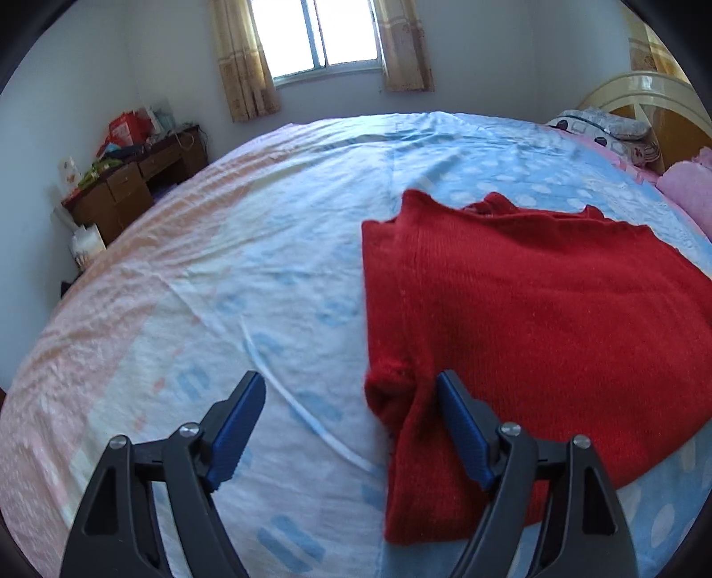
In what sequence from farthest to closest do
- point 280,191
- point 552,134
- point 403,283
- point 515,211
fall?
point 552,134, point 280,191, point 515,211, point 403,283

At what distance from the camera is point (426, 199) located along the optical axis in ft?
0.688

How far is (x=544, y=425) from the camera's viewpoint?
0.280 feet

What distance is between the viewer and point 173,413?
134 mm

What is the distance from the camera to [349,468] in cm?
10.7

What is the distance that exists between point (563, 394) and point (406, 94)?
2084 millimetres

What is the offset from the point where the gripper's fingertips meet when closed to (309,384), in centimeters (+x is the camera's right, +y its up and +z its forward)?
(-2.0, -1.0, 1.3)

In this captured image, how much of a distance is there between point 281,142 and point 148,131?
5.762ft

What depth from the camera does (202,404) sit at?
0.138 meters

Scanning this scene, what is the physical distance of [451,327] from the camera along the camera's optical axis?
0.124 m

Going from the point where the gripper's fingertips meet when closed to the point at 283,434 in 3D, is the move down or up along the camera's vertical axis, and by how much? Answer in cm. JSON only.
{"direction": "down", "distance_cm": 3.1}

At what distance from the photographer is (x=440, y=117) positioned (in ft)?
2.841

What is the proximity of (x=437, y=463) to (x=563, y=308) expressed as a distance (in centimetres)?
11.6

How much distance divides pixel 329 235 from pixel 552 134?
1.031 meters

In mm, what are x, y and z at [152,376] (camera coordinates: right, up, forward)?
(-141, -53, 155)

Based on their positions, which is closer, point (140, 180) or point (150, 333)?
point (150, 333)

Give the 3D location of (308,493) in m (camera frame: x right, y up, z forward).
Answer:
(-0.017, -0.086, 0.100)

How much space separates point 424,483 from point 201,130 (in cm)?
251.7

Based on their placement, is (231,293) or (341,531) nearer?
(341,531)

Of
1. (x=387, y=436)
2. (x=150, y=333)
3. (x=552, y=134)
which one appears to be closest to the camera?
(x=387, y=436)

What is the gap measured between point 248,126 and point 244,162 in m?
1.645

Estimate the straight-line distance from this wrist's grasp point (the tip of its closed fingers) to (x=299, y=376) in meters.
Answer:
0.033

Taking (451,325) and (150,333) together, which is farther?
(150,333)

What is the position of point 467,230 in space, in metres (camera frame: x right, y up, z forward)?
(0.094, 0.057, 0.193)

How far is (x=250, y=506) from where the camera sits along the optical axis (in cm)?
9.5

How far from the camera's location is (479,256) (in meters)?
0.163

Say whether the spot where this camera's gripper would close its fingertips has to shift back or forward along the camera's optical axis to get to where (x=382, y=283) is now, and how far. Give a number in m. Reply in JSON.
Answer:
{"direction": "forward", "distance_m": 0.031}
